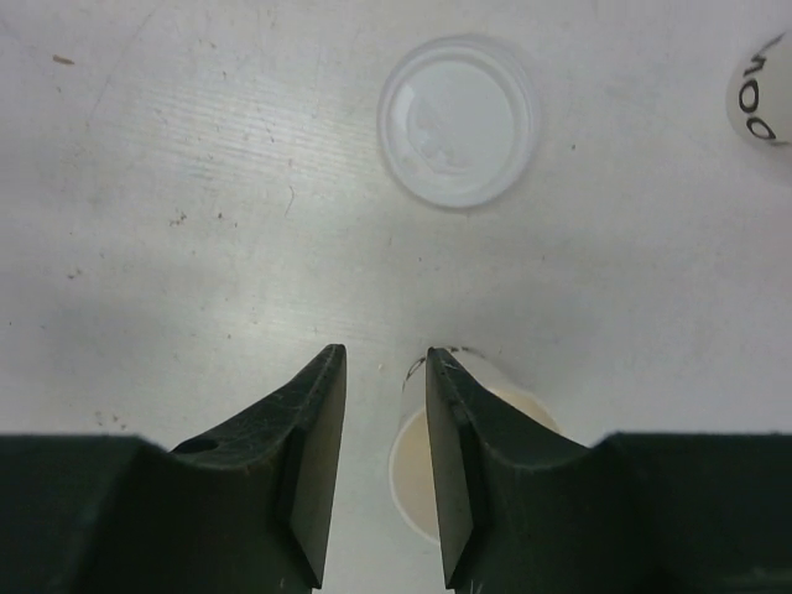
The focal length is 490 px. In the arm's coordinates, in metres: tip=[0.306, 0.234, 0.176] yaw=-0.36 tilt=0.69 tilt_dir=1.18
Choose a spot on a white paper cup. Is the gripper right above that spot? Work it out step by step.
White paper cup: at (411, 479)
Where the gripper would land: (382, 275)
Error right in the picture ≈ 0.013 m
Error up in the picture ≈ -0.087 m
Picture right, in the arm's axes = (cos(yaw), sin(yaw)) = (cos(-0.36), sin(-0.36)) = (0.936, -0.352)
Picture up, in the arm's axes = (-sin(yaw), cos(yaw)) = (0.352, 0.936)
Move = error right * picture right + error up * picture up = 0.013 * (0.936, -0.352) + (-0.087) * (0.352, 0.936) = (-0.018, -0.086) m
New position = tip + move = (0.306, 0.234) + (-0.018, -0.086) = (0.288, 0.148) m
Distance to move = sqrt((-0.018)^2 + (-0.086)^2) = 0.088 m
Lined up (within 0.02 m)? 0.088 >= 0.02, so no
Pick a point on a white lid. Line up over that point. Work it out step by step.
White lid: at (458, 123)
Where the gripper would land: (382, 275)
Error right in the picture ≈ 0.046 m
Error up in the picture ≈ 0.094 m
Picture right, in the arm's axes = (cos(yaw), sin(yaw)) = (cos(-0.36), sin(-0.36)) = (0.936, -0.352)
Picture up, in the arm's axes = (-sin(yaw), cos(yaw)) = (0.352, 0.936)
Move = error right * picture right + error up * picture up = 0.046 * (0.936, -0.352) + 0.094 * (0.352, 0.936) = (0.076, 0.072) m
New position = tip + move = (0.306, 0.234) + (0.076, 0.072) = (0.382, 0.306) m
Distance to move = sqrt(0.076^2 + 0.072^2) = 0.105 m
Already lined up (within 0.02 m)? 0.105 >= 0.02, so no
